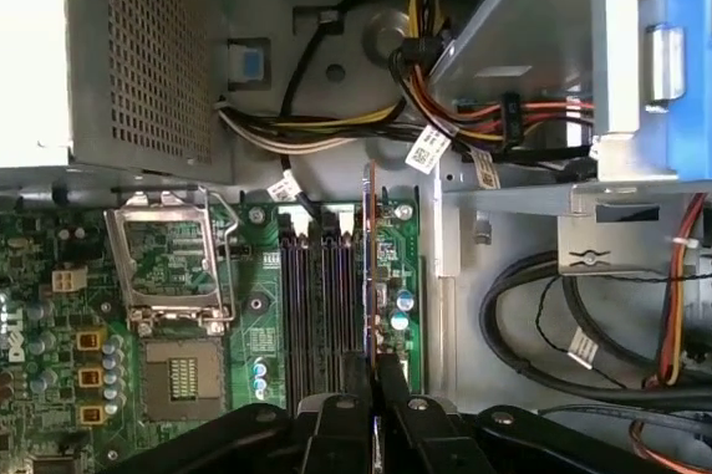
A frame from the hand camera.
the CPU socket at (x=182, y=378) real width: 39 mm.
